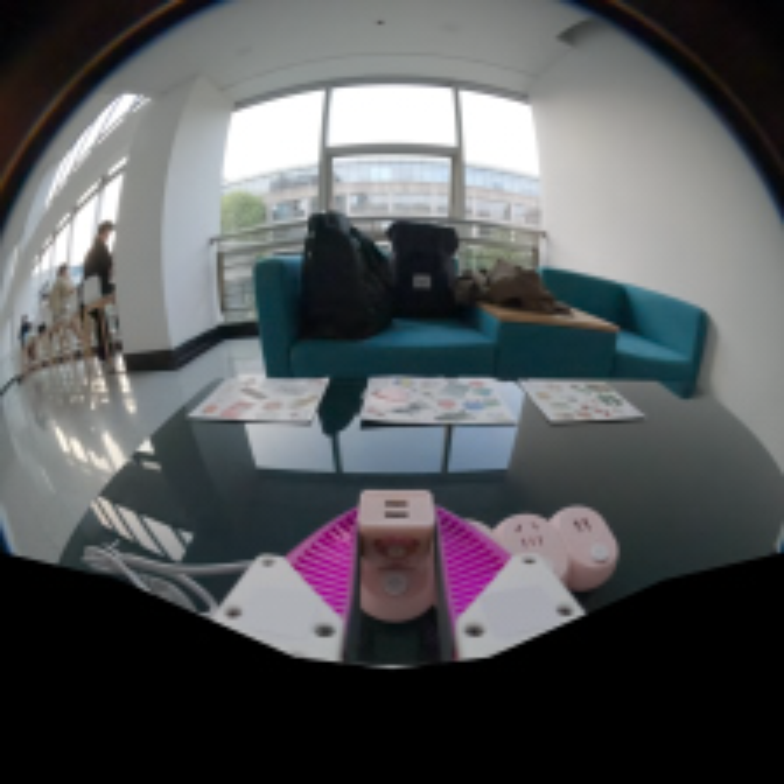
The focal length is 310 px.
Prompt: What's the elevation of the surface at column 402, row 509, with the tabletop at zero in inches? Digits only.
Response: 3.8

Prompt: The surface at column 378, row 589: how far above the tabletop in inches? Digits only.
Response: 1.5

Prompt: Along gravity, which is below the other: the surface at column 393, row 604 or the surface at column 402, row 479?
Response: surface at column 402, row 479

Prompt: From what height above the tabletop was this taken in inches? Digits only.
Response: 8.0

